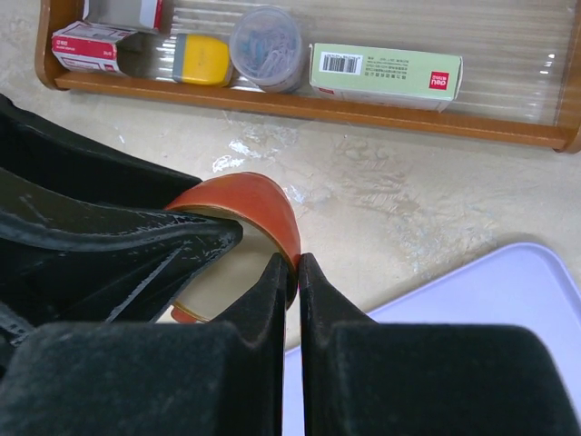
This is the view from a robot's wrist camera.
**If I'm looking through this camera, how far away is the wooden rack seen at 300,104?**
314 mm

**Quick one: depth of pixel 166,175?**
148 mm

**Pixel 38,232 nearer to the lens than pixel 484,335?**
Nope

